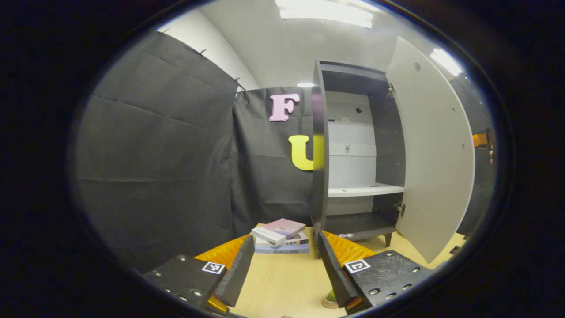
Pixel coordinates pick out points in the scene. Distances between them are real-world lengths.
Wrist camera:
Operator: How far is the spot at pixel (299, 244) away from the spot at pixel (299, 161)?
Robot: 0.721 m
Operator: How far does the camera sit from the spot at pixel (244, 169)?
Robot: 1.139 m
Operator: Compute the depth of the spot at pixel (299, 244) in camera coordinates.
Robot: 0.563 m
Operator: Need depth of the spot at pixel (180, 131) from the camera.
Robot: 0.671 m
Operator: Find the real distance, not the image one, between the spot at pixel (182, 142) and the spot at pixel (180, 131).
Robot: 0.077 m
